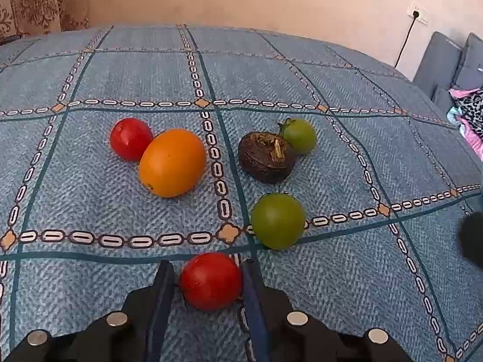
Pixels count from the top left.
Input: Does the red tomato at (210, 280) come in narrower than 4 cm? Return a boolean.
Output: true
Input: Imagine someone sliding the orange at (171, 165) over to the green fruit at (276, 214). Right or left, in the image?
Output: right
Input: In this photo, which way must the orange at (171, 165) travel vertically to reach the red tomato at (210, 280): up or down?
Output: down
